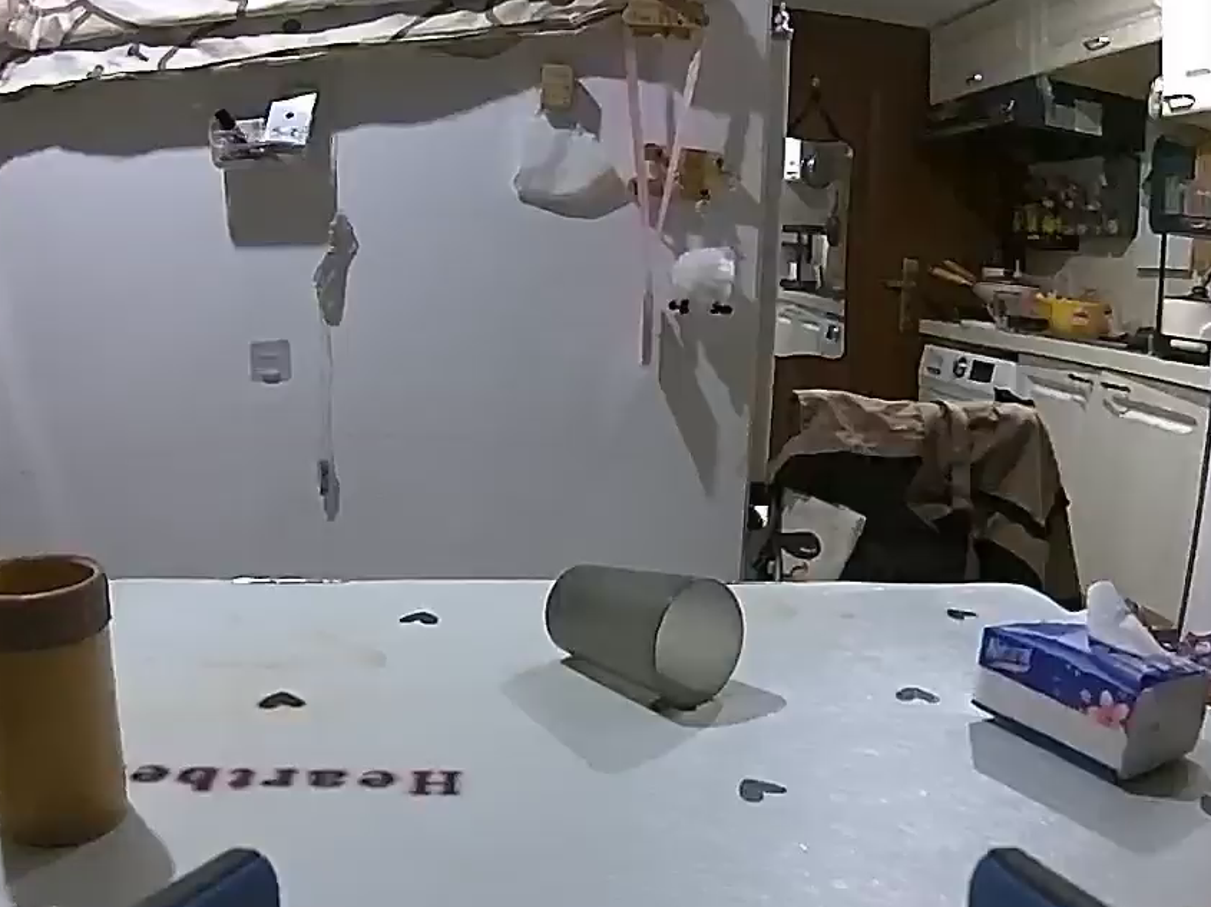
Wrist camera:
Input: I'm curious how wide the cup is. Use cm.
Output: 7.3cm.
Input: How far does the tissue box lie from the point of view of this shot, in cm?
Output: 53.4cm.
Input: Looking at this picture, how long is the cup, in cm?
Output: 12.6cm.
